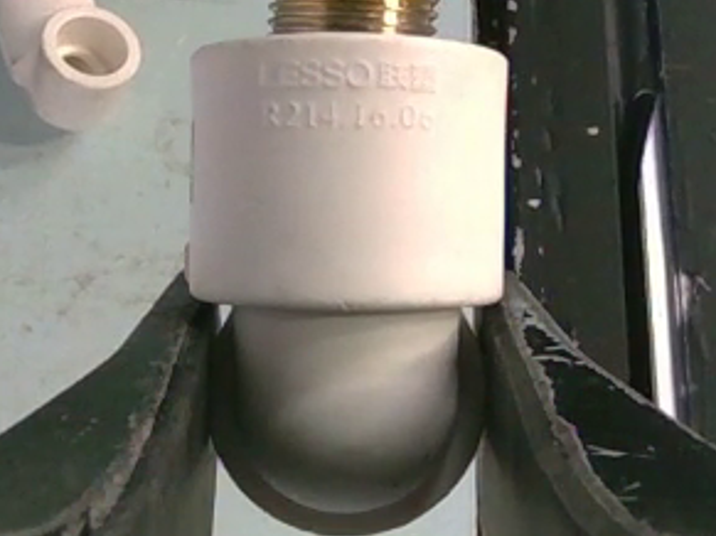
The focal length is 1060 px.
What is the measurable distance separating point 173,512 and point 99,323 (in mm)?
293

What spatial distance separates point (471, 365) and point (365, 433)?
16 millimetres

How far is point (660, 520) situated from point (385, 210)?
0.050m

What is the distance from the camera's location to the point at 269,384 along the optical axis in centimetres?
11.8

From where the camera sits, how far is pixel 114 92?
1.179ft

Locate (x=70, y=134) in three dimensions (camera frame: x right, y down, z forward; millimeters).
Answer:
(-108, -51, 395)

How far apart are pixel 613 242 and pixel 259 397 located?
11.63 inches

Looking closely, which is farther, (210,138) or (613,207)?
(613,207)

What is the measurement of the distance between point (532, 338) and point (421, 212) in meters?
0.019

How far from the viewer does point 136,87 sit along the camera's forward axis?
15.79 inches

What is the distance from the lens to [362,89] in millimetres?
110

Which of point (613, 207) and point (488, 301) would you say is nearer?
point (488, 301)

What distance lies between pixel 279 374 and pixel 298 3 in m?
0.041

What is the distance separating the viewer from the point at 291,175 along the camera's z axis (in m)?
0.111

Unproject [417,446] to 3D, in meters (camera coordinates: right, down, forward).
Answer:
(0.007, 0.019, 0.120)

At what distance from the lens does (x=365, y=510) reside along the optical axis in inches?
4.83

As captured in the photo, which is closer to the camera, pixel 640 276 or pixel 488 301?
pixel 488 301

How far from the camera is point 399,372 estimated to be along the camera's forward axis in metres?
0.117

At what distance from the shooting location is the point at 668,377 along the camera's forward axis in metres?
0.382

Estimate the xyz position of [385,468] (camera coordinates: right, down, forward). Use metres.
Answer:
(0.003, 0.022, 0.119)

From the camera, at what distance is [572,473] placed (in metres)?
0.081
